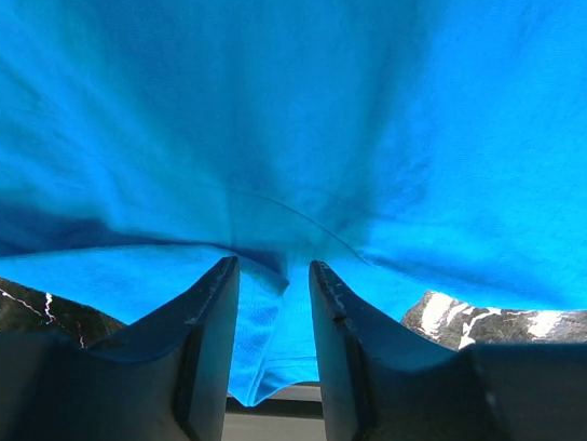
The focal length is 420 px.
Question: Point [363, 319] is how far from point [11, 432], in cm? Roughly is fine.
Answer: 7cm

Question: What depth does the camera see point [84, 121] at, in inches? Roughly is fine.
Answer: 5in

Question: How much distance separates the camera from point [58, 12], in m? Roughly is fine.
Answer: 0.10m

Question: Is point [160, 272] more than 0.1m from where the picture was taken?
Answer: Yep

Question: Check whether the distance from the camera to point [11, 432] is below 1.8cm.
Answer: Nope

